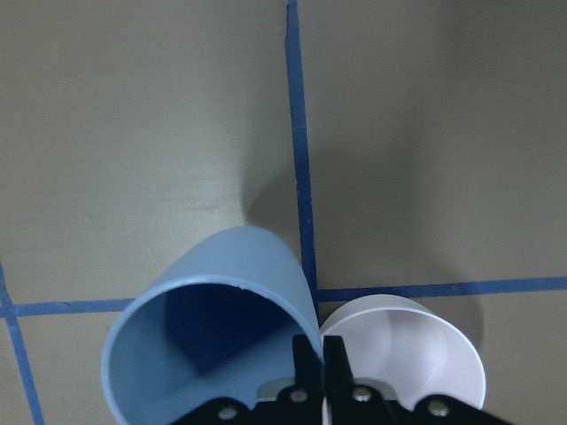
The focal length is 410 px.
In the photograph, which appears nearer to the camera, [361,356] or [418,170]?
[418,170]

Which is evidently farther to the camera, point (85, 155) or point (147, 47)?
point (85, 155)

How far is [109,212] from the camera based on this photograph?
0.32 metres

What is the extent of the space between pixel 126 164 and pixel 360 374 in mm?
247

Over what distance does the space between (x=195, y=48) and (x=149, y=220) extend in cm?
13.3

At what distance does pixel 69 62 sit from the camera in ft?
0.98

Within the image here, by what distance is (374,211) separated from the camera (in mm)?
306

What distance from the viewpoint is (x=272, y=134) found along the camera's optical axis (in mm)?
299

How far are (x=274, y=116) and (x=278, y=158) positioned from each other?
3.1 cm

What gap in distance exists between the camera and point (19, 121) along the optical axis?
0.31 metres

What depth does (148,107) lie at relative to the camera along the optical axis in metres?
0.30

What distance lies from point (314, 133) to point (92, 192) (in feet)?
0.58

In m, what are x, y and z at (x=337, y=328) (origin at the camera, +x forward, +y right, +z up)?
(0.323, 0.040, -0.092)

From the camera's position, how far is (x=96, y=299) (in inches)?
13.36

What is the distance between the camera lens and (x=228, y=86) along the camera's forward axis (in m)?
0.29

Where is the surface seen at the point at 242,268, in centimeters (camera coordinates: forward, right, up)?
(17.6, -1.9, -2.5)

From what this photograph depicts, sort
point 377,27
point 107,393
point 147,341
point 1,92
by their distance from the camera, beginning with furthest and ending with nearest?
point 1,92
point 377,27
point 147,341
point 107,393

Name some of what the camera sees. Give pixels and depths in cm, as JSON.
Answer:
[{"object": "pink bowl", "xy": [403, 355], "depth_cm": 31.8}]
